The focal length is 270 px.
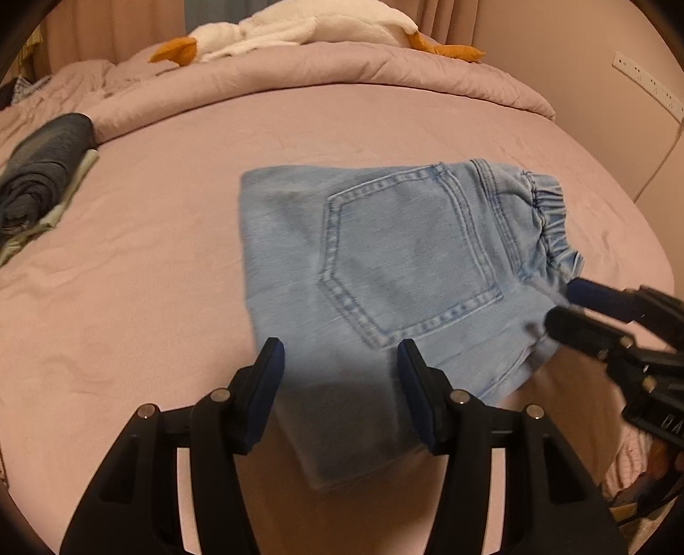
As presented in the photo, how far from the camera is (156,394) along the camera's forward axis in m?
0.11

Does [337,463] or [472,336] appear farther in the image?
[472,336]

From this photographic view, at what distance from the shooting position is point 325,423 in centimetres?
10.5

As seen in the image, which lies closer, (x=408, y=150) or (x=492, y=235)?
(x=492, y=235)

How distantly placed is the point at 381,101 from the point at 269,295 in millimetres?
363

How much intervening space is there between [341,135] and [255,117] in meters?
0.13

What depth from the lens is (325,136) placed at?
0.26 metres

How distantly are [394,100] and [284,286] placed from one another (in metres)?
0.37

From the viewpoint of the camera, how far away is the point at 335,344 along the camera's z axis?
0.12 m

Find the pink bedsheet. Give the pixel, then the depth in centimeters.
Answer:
[126,320], 12.9 centimeters

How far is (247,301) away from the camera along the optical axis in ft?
0.46

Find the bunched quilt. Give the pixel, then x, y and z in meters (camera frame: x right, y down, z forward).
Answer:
[300, 77], at (-0.069, -0.332, 0.350)

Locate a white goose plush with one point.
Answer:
[300, 26]

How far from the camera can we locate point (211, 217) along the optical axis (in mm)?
184

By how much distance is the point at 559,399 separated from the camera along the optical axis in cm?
11.5

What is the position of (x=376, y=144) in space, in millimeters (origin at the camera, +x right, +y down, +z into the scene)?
(37, -141, 259)

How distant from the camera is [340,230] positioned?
0.14 m

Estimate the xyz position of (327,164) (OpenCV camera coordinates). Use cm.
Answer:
(-1.3, -10.3, 22.9)

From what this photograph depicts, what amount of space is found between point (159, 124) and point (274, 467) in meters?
0.47

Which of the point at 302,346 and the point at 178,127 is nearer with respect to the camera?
the point at 302,346
